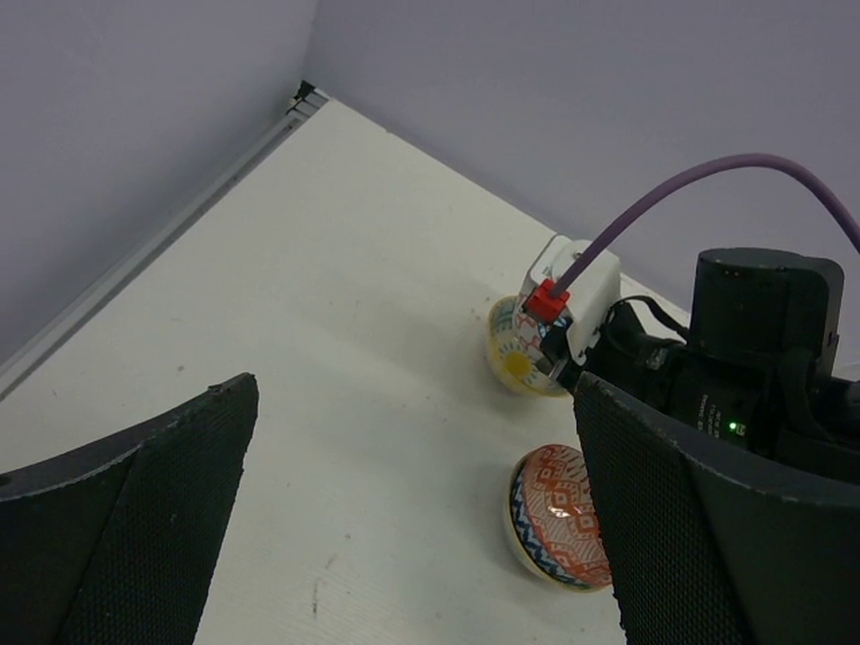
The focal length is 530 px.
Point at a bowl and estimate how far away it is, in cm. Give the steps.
Pixel: (551, 520)
Edges: (533, 451), (566, 587)
Span in the image = sqrt((566 - 533)**2 + (587 - 451)**2) = 140 px
Physical span ~ 10.5 cm
Depth = focal length * physical span / span in the image = 530 * 10.5 / 140 = 39.8 cm
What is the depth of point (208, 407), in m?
0.123
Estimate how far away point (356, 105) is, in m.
0.749
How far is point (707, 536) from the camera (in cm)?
7.4
